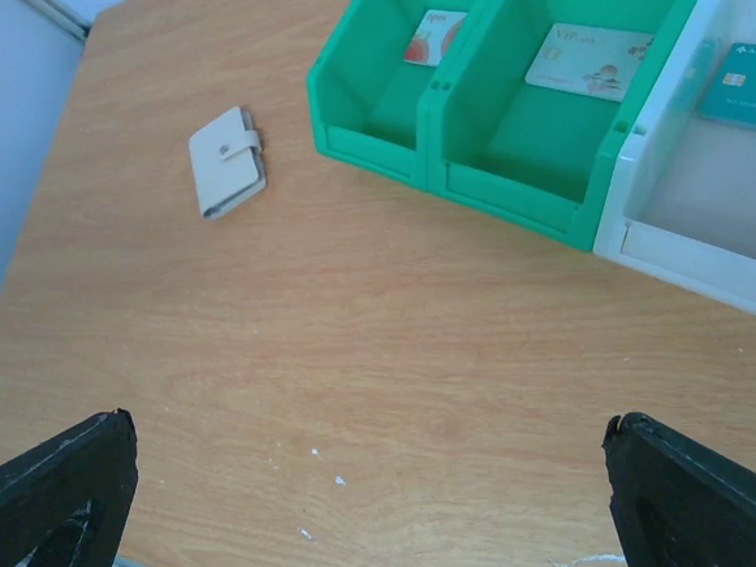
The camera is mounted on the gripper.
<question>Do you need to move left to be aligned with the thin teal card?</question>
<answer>No.</answer>
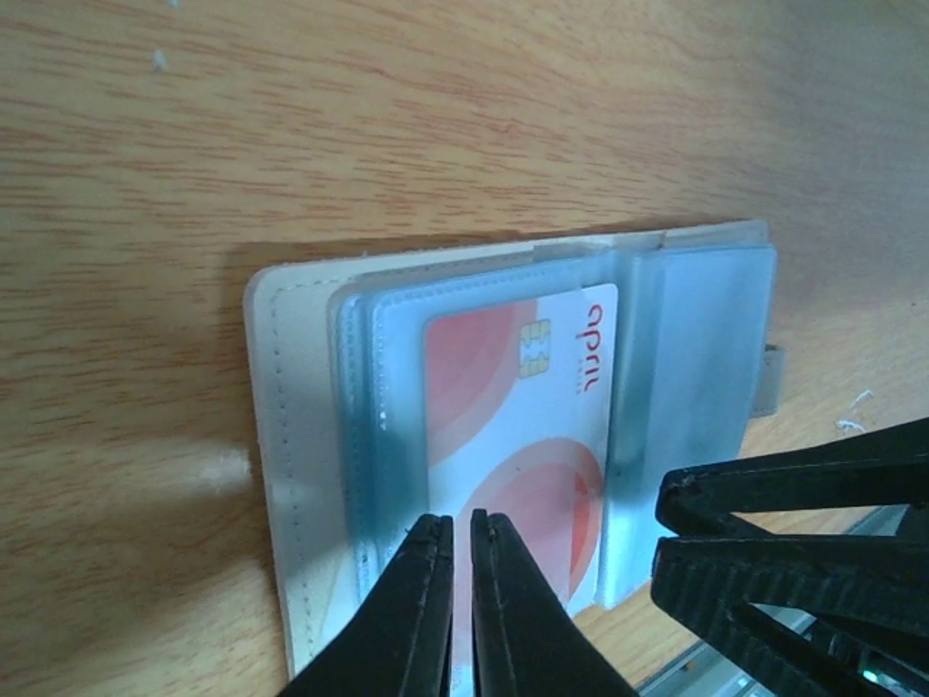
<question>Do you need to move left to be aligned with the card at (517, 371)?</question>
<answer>No.</answer>
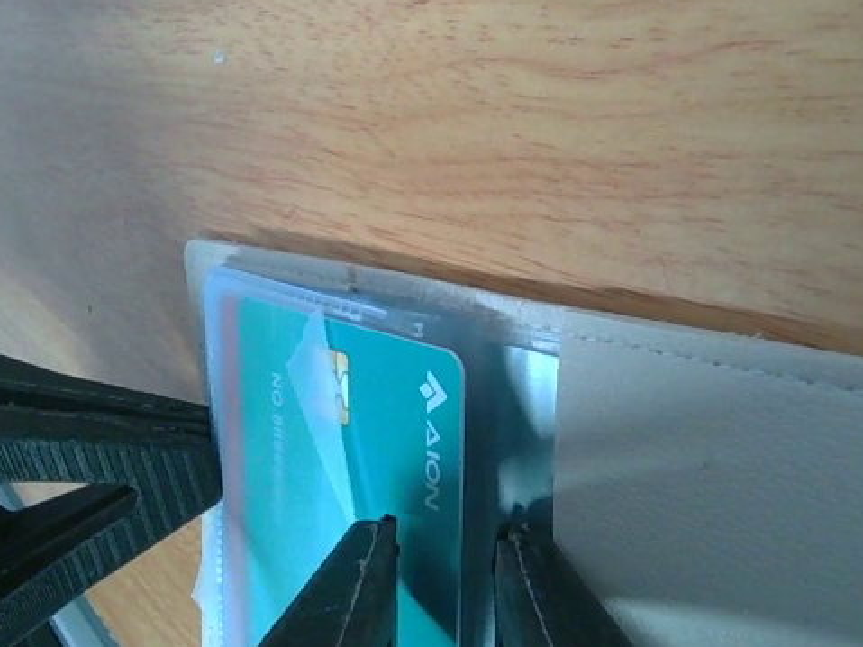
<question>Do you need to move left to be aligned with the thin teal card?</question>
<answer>Yes.</answer>
